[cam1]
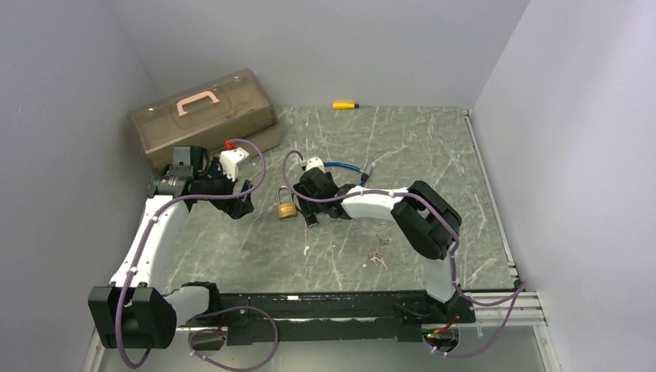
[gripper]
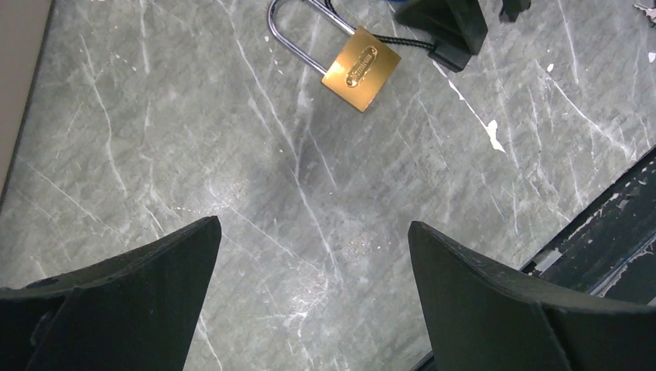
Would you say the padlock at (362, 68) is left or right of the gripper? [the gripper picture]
Right
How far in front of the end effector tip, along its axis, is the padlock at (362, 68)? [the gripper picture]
Approx. 17.4 cm
